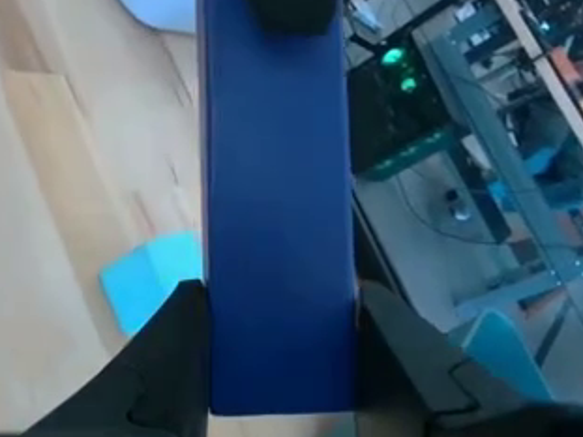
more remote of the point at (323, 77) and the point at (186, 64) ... the point at (186, 64)
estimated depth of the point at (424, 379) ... 73 millimeters
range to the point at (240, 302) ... 98 millimeters
